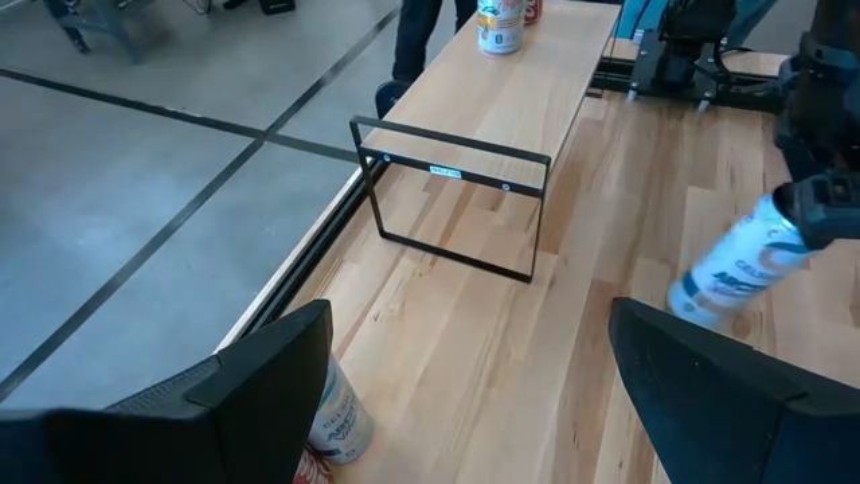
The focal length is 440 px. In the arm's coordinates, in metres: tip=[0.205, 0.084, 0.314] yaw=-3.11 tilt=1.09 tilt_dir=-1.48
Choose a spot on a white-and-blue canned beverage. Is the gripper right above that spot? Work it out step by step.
White-and-blue canned beverage: at (759, 253)
Spot straight below the gripper: below the image
Gap right in the image ~ 0.230 m
Gap up in the image ~ 0.168 m
Image right, in the arm's axes = (cos(yaw), sin(yaw)) = (cos(-3.11), sin(-3.11)) = (-1.000, -0.032)
Image up, in the arm's axes = (-sin(yaw), cos(yaw)) = (0.032, -1.000)
Move = gap right * image right + gap up * image up = 0.230 * (-1.000, -0.032) + 0.168 * (0.032, -1.000) = (-0.225, -0.175) m
New position = tip + move = (0.205, 0.084) + (-0.225, -0.175) = (-0.020, -0.091) m
Distance to move = sqrt((-0.225)**2 + (-0.175)**2) = 0.285 m
Lined up (within 0.02 m)? 0.285 >= 0.02, so no
